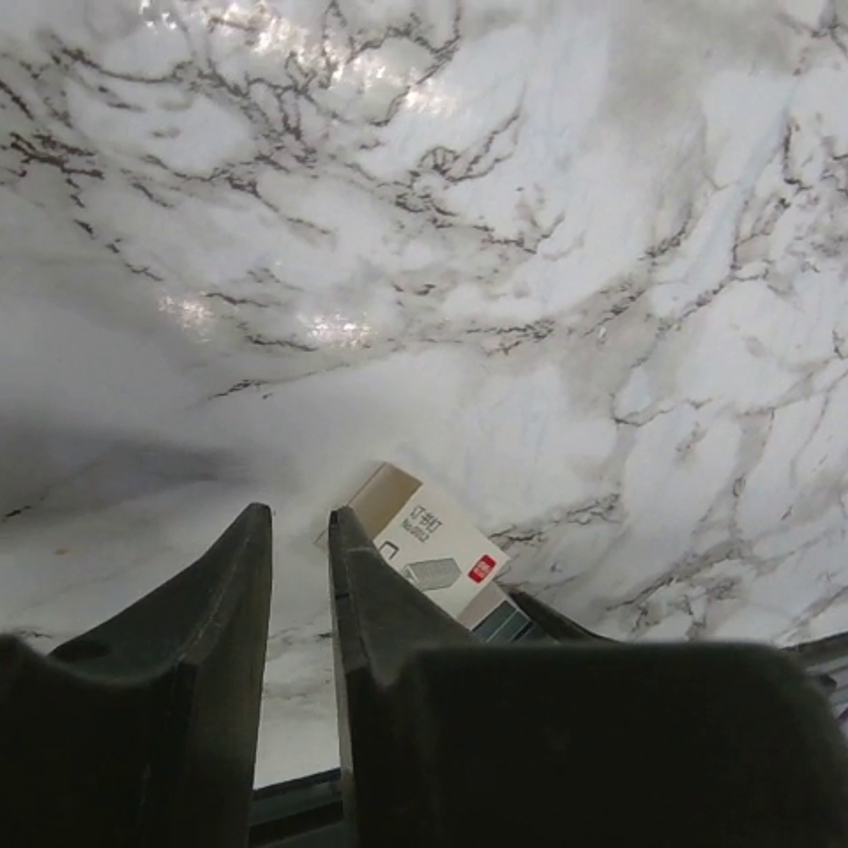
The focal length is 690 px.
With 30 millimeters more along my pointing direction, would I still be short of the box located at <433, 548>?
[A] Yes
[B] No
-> B
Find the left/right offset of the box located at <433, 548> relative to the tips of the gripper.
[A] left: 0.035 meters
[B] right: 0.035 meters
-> B
